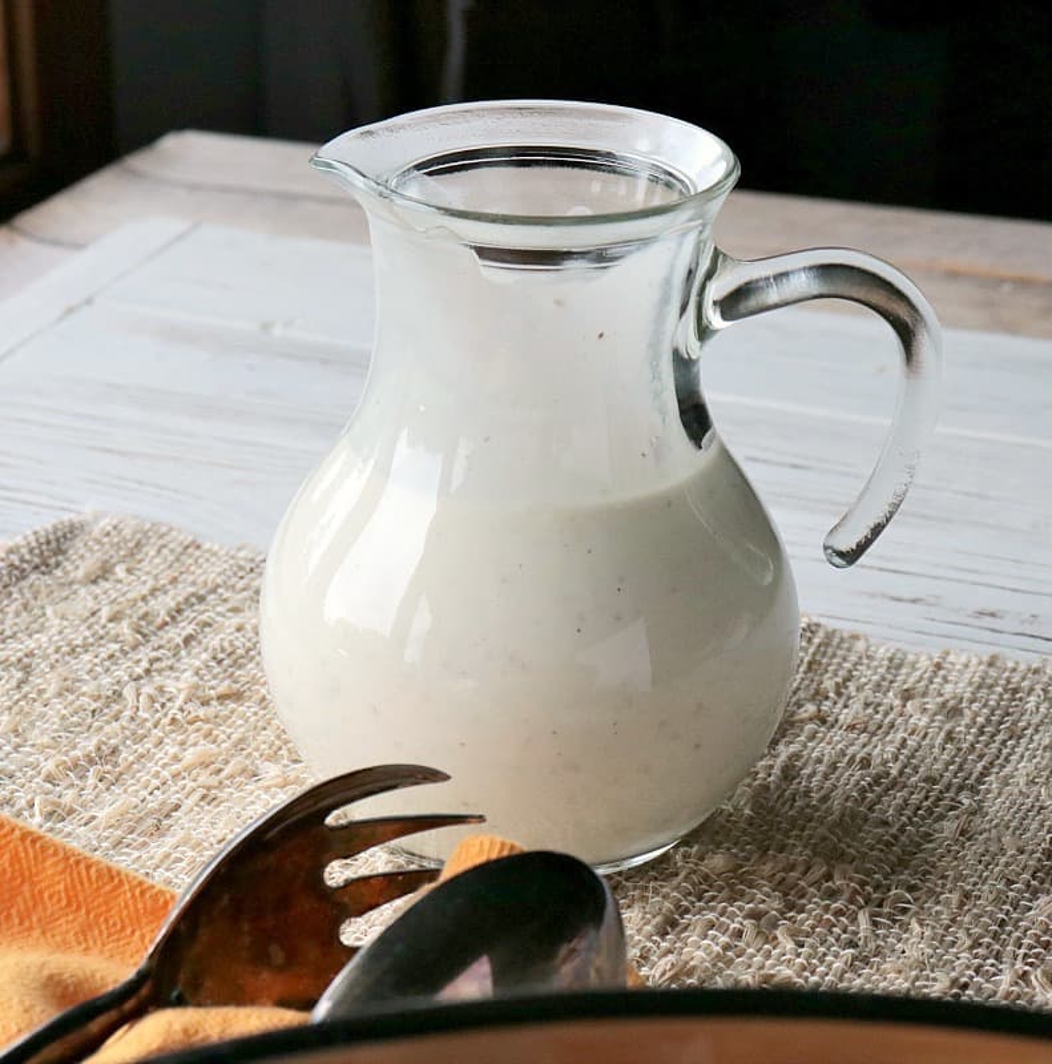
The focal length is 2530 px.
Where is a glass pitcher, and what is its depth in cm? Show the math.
Location: (553, 484)
Opposite edges: (522, 841), (591, 107)
Span in pixels = √((591 - 522)² + (841 - 107)²) = 737 px
Actual span ≈ 13.9 cm
Depth = focal length × actual span / span in pixels = 2530 × 13.9 / 737 = 47.7 cm
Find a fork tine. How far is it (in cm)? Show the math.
Location: (353, 790)
Opposite edges: (253, 825), (447, 773)
Span in pixels = √((447 - 253)² + (825 - 773)²) = 201 px
Actual span ≈ 3.6 cm
Depth = focal length × actual span / span in pixels = 2530 × 3.6 / 201 = 45.3 cm
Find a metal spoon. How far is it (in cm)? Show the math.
Location: (490, 939)
Opposite edges: (319, 998), (615, 905)
Span in pixels = √((615 - 319)² + (998 - 905)²) = 310 px
Actual span ≈ 5.2 cm
Depth = focal length × actual span / span in pixels = 2530 × 5.2 / 310 = 42.4 cm
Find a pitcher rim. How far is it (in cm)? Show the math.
Location: (529, 107)
Opposite edges: (314, 154), (737, 170)
Span in pixels = √((737 - 314)² + (170 - 154)²) = 423 px
Actual span ≈ 8.0 cm
Depth = focal length × actual span / span in pixels = 2530 × 8.0 / 423 = 47.8 cm
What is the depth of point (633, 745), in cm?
47.9
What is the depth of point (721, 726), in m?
0.490
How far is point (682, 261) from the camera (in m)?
0.473
